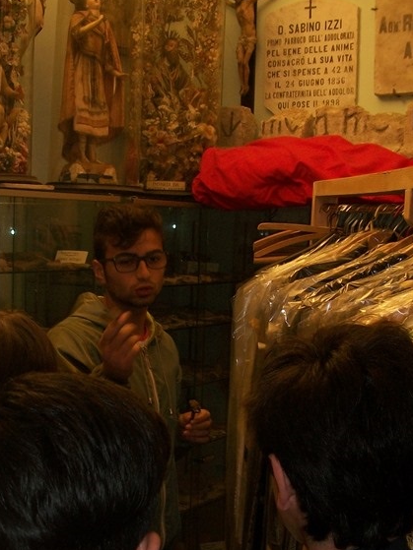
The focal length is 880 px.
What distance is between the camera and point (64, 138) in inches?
133

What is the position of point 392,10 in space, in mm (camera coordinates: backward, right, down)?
(-3985, 793, -1128)

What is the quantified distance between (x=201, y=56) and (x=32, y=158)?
2.61 feet

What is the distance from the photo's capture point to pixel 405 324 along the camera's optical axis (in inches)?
58.9

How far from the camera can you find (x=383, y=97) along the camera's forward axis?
402 centimetres

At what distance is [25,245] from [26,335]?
4.38 ft

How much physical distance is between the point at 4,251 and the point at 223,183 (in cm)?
95

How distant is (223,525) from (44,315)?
130cm

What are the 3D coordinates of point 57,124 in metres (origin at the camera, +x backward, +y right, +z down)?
(-3.39, -0.57, -0.57)

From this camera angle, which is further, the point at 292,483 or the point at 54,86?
the point at 54,86

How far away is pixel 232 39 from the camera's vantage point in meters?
4.44

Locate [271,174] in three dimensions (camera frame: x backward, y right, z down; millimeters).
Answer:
(-3263, 232, -359)

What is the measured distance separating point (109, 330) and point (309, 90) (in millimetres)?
2233

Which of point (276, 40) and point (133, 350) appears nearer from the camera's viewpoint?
point (133, 350)

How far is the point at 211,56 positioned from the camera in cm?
368

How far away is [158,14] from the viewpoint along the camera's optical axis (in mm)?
3586

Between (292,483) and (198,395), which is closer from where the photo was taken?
(292,483)

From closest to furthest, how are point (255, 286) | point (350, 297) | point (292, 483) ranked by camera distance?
point (292, 483), point (350, 297), point (255, 286)

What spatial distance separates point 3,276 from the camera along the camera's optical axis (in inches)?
110

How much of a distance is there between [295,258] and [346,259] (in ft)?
0.77

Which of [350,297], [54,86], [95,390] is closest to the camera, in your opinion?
[95,390]

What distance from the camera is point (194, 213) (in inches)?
140

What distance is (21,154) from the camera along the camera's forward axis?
292 centimetres
